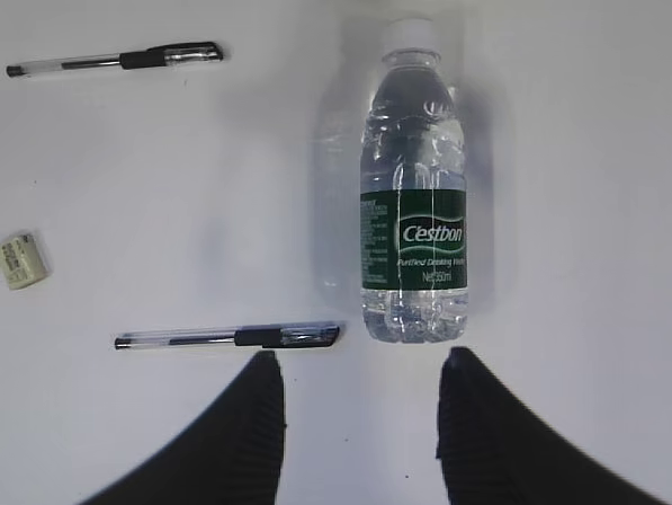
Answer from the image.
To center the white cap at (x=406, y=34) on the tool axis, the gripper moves 3.2 cm right and 5.5 cm up.
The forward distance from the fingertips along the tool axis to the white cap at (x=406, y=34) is 22.2 cm.
